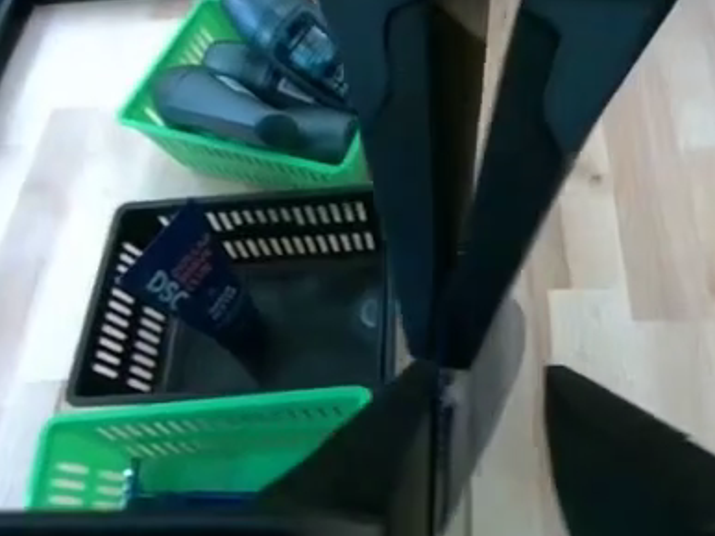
The dark blue-printed flat tube at <193, 287> is at a depth of 29 cm.
The camera is separated from the surface at <649, 250> by 32 cm.
The segment joining the surface at <638, 152> and the dark blue-printed flat tube at <193, 287> has a length of 27 cm.
The surface at <667, 137> appears at a camera distance of 35 cm.
By my estimate, the surface at <638, 152> is 35 cm from the camera.
Looking at the surface at <26, 2> and the surface at <614, 385>, what sits nearer the lens is the surface at <614, 385>.
The camera is separated from the surface at <233, 483> by 31 cm.
